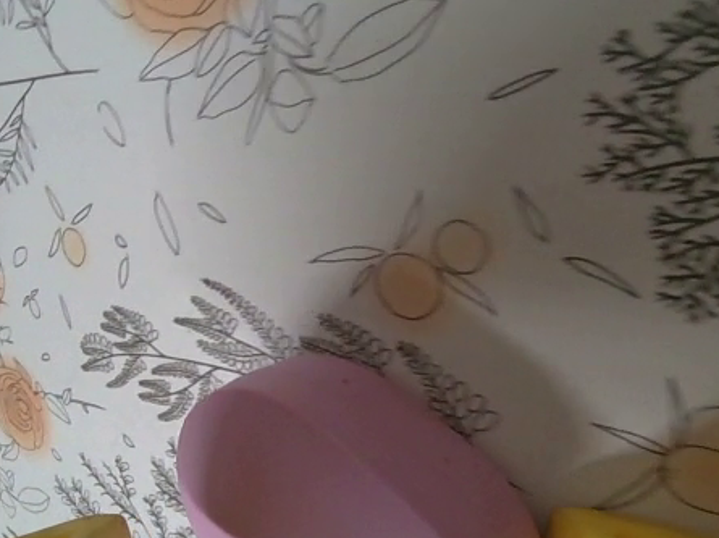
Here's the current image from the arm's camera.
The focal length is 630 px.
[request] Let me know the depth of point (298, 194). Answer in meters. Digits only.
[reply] 0.107
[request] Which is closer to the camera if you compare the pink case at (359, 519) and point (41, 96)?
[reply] pink case at (359, 519)
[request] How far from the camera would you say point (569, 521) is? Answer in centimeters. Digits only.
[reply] 8.5
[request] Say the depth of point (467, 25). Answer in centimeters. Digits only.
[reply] 8.6
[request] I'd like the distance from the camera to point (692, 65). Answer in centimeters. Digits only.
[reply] 7.3
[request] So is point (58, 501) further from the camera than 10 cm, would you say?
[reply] Yes
